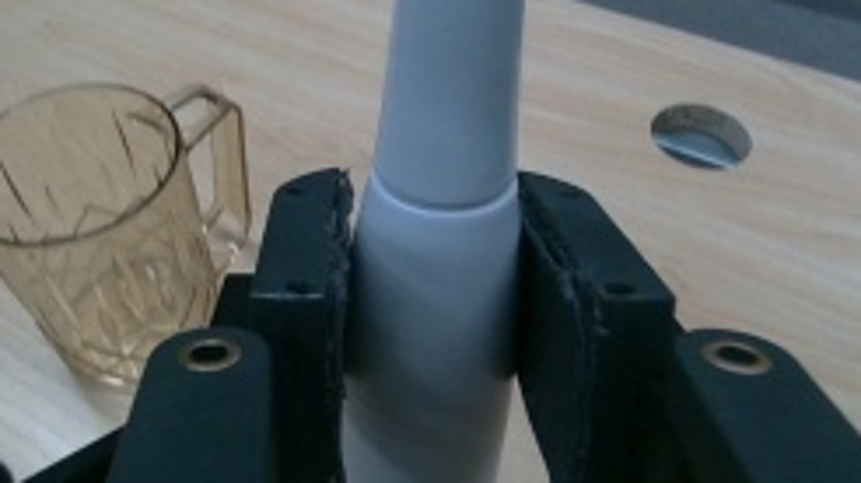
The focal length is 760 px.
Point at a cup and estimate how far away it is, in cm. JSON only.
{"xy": [110, 243], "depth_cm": 24.1}
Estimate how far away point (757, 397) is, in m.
0.06
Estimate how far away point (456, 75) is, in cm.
7.9
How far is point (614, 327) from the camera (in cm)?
7.3
